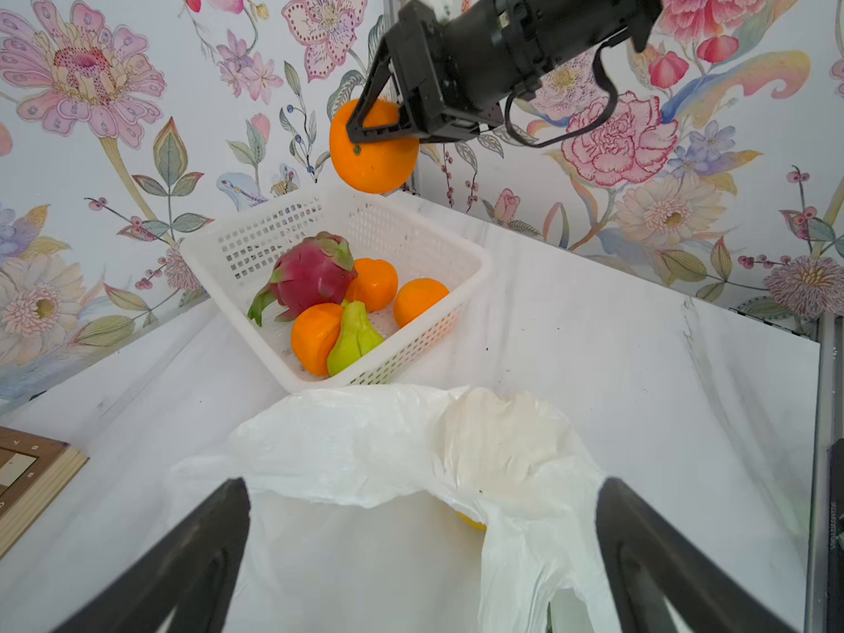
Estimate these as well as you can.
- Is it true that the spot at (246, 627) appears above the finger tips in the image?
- No.
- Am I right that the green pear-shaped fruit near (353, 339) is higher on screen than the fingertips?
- Yes.
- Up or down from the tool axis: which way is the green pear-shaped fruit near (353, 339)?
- Down.
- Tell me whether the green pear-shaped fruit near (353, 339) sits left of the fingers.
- Yes.
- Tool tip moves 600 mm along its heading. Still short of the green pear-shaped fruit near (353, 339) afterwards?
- No.
